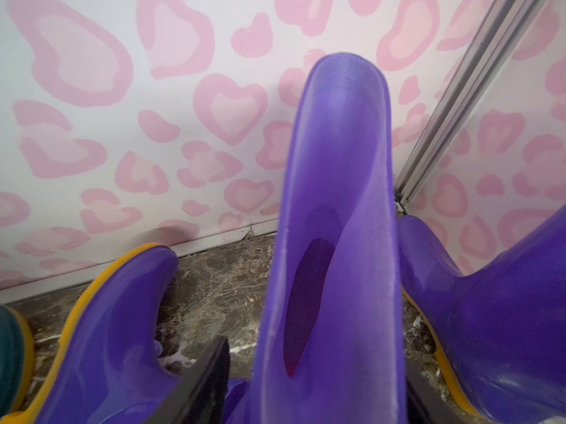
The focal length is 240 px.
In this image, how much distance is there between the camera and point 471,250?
0.362 meters

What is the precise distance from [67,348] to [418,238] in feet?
1.344

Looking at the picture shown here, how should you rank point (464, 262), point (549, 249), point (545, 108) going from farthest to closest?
point (464, 262) > point (545, 108) > point (549, 249)

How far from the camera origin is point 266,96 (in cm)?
25.6

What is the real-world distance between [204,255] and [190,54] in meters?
0.249

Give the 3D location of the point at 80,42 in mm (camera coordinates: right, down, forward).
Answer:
(-150, -118, 189)

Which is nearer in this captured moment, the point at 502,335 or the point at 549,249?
the point at 549,249

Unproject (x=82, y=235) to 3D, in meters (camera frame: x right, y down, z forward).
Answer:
(-0.261, 0.029, 0.330)

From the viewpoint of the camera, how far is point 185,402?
6.4 centimetres

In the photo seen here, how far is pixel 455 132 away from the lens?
334 millimetres

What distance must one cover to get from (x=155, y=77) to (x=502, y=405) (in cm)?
42.5

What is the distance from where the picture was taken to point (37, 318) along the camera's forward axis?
32.4 centimetres

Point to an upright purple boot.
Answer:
[334, 165]

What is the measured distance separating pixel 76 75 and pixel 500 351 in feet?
1.349

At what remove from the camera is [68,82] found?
0.206 m

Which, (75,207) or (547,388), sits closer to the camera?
(547,388)

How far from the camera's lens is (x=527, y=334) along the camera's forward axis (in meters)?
0.168

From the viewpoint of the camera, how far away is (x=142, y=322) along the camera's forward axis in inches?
10.42
